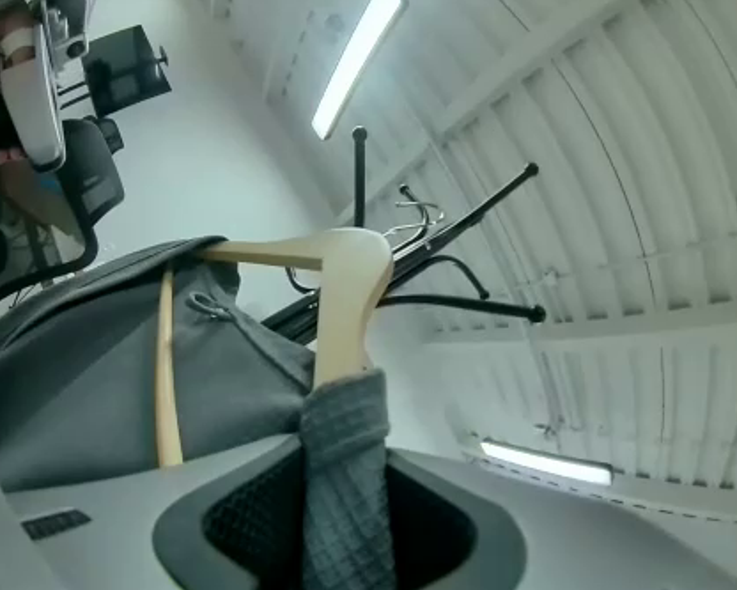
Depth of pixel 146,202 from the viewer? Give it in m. 1.708 m
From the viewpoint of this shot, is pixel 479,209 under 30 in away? yep
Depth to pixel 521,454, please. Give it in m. 1.773 m
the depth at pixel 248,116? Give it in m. 2.288 m
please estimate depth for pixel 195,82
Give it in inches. 78.6 in
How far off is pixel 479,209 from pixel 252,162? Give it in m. 2.499 m
